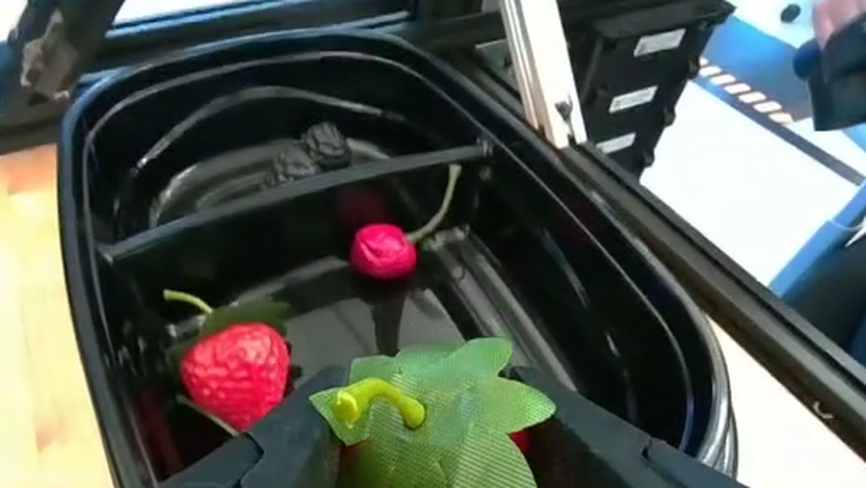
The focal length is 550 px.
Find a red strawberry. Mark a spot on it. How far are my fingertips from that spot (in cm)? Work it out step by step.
Where the fingertips would meet: at (431, 390), depth ≈ 11.0 cm
Red strawberry: at (236, 364), depth ≈ 15.9 cm
Forward = object depth - fingertip depth = 15.9 - 11.0 = 4.9 cm
Right of the fingertips ≈ -5.2 cm
Down from the fingertips ≈ 0.1 cm
Total distance = √(forward² + right² + down²) = √(4.9² + (-5.2)² + 0.1²) = 7.1 cm
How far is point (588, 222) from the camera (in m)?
0.175
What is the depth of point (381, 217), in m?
0.212
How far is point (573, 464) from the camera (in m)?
0.073
